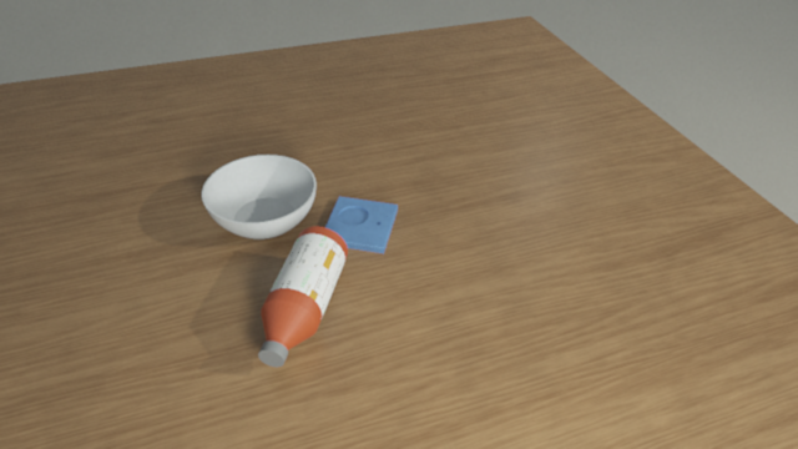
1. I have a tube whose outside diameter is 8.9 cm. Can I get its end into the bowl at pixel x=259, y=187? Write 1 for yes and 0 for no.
1
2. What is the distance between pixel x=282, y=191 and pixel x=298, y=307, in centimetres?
28.9
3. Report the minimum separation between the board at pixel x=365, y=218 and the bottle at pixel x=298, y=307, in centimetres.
3.9
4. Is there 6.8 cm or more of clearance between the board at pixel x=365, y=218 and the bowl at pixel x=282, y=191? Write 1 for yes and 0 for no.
0
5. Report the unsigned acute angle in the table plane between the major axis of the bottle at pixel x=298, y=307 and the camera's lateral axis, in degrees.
78
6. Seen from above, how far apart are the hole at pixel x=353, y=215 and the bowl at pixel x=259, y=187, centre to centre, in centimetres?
13.2
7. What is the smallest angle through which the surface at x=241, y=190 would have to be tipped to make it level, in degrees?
51
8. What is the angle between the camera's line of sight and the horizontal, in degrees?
42
